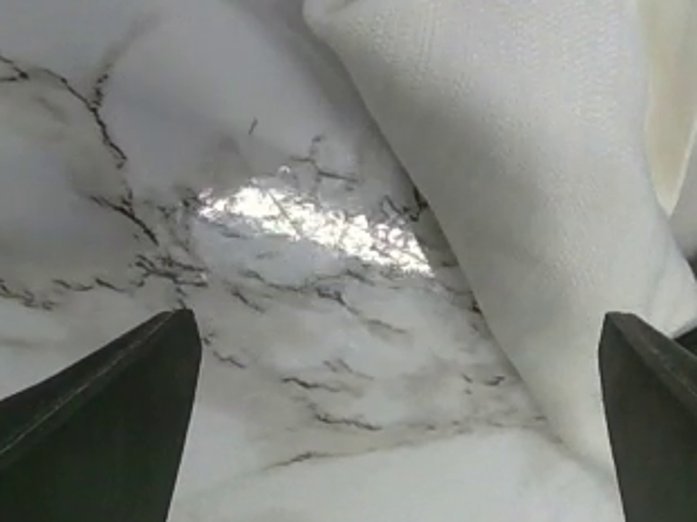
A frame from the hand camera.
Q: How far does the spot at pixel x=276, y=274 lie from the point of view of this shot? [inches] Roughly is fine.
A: 7
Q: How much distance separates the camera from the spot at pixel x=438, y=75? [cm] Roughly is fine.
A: 16
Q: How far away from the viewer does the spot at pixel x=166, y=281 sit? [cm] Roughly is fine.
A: 18
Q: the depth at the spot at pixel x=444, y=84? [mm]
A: 160
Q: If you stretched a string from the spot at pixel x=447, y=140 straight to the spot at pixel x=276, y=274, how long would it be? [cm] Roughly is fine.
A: 5
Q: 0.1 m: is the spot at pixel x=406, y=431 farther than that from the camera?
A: Yes.
